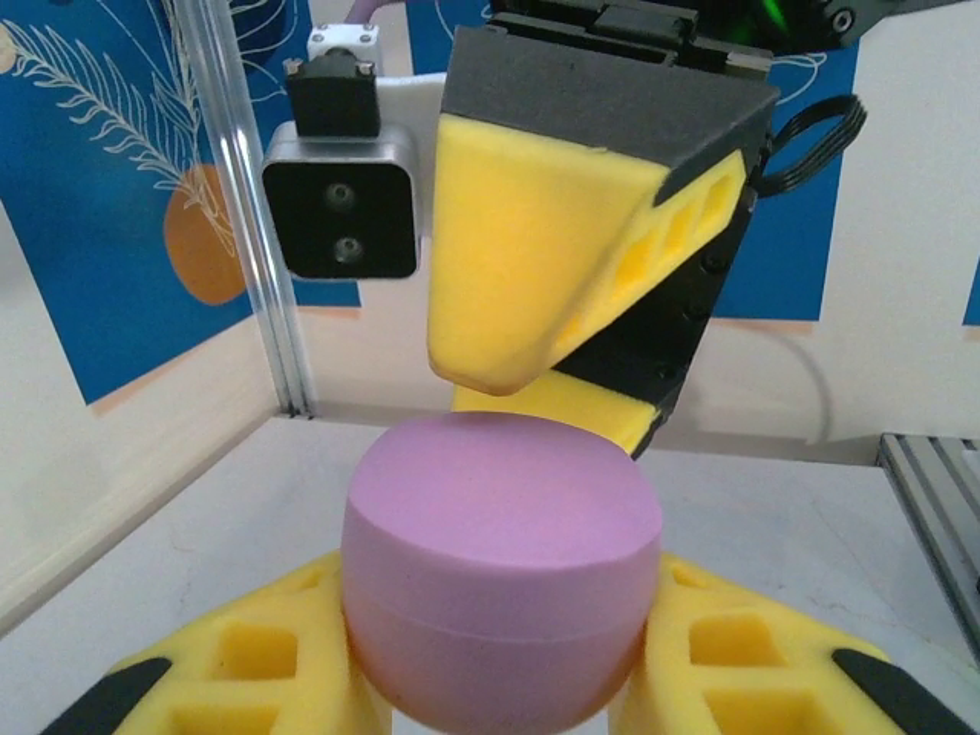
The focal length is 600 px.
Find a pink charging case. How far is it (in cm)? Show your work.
Pixel: (501, 542)
Edges: (343, 574), (656, 574)
Span in the image = 656 − 343 = 313 px
Real span ≈ 3.6 cm
Distance from the camera = focal length × real span / span in the image = 600 × 3.6 / 313 = 6.9 cm
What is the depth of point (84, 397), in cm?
56.5
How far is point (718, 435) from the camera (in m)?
0.695
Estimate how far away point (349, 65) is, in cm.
15.8
